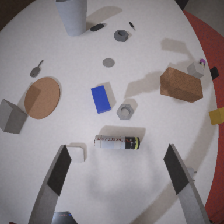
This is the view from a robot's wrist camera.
Operator: on the wrist cam picture how far up or down is the coin at (x=107, y=62) from where the fingers aim
Tell me briefly.
Robot: Roughly 7.1 cm up.
Operator: State the distance between the gripper fingertips and the box at (x=181, y=86). Tell me briefly.
Robot: Estimated at 17.0 cm.
Operator: How far does the camera sit from the coin at (x=107, y=62)? Tell me briefly.
Robot: About 21.7 cm.
Operator: The coin at (x=107, y=62) sideways from the fingers: how far? Tell me briefly.
Robot: About 1.8 cm to the left.
Operator: Determine how far the end effector tips are from the coaster at (x=42, y=98). Tell me briefly.
Robot: 18.7 cm.
Operator: Suppose you drive the end effector forward by 12 cm. Would you still come up short of the battery at (x=116, y=142)? True or false?
Robot: False
Operator: Still short of the cube at (x=10, y=117) after the jaws advance 2 cm straight ahead? True or false?
Robot: True
